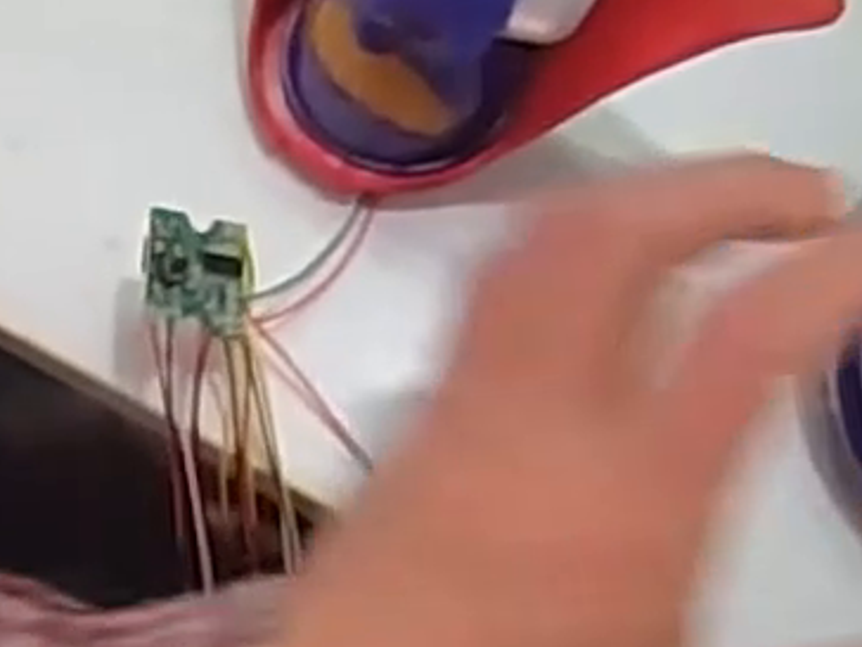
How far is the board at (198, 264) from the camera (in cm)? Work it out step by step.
Edge pixels: (214, 221), (214, 335)
Real size ≈ 2.4 cm
Size in pixels = 335 - 221 = 114 px
Focal length ≈ 1620 px
Depth = focal length · real size / size in pixels = 1620 · 2.4 / 114 = 34.1 cm
